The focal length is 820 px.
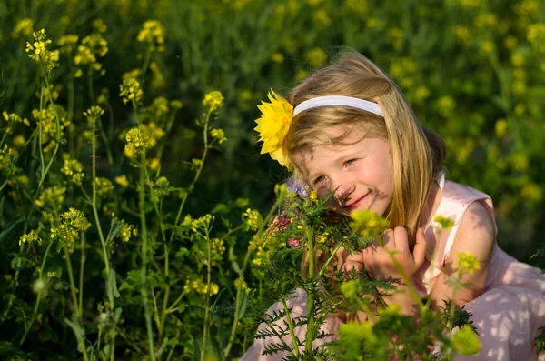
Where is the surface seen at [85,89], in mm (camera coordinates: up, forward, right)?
(433, 3922, -890)

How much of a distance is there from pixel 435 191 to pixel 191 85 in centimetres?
233

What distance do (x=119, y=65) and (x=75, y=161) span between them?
6.05ft

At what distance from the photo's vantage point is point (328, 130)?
225 cm

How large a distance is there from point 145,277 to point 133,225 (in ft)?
0.64

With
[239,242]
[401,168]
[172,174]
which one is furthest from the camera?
[172,174]

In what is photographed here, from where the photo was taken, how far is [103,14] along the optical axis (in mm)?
4516

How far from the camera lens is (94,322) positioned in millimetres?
2322

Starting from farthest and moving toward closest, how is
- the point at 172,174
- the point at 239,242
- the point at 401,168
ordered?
the point at 172,174
the point at 239,242
the point at 401,168

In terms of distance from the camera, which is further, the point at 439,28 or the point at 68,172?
the point at 439,28

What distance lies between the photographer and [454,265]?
215 cm

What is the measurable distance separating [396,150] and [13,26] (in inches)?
85.2

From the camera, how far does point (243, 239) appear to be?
9.20 feet

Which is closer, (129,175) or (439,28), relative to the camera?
(129,175)

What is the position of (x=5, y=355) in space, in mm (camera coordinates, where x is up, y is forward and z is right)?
(-469, 2201, -714)

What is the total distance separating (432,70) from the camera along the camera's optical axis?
213 inches

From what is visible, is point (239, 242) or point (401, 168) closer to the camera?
point (401, 168)

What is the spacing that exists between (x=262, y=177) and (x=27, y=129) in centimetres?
115

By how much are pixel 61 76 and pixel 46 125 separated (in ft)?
4.75

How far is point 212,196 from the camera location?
3453 mm

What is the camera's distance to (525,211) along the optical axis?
4.15 metres

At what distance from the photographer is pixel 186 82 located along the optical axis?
459 centimetres

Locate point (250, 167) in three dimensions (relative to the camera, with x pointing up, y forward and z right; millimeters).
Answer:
(64, 4133, -112)
